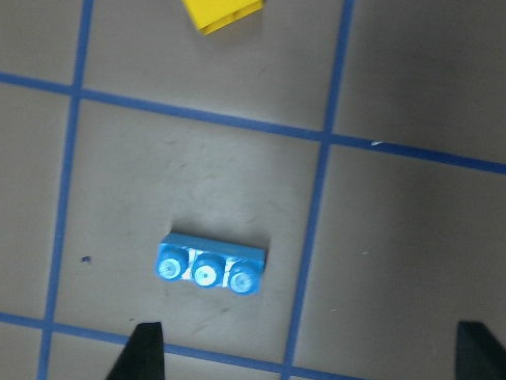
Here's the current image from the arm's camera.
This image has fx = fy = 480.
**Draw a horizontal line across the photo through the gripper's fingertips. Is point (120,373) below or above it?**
Below.

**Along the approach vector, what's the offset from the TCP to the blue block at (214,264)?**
10.2 inches.

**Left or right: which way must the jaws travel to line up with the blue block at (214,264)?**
Left.

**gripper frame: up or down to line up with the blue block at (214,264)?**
Down.

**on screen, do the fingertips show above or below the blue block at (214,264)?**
Below.

